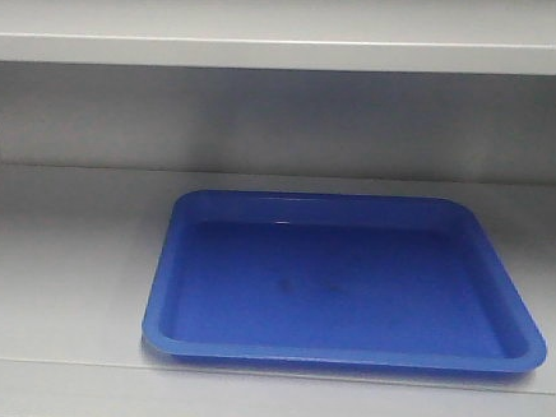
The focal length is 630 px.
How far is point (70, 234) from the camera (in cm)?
71.4
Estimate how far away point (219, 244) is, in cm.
69.1
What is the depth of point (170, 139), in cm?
86.0
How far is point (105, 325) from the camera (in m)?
0.57
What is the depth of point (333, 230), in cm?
71.4
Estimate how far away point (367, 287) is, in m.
0.62
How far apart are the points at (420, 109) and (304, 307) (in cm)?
34.7
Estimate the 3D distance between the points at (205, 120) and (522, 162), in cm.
42.3
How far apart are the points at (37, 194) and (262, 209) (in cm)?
28.5
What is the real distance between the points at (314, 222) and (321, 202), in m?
0.03
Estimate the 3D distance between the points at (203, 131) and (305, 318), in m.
0.35
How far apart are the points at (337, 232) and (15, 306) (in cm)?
35.0
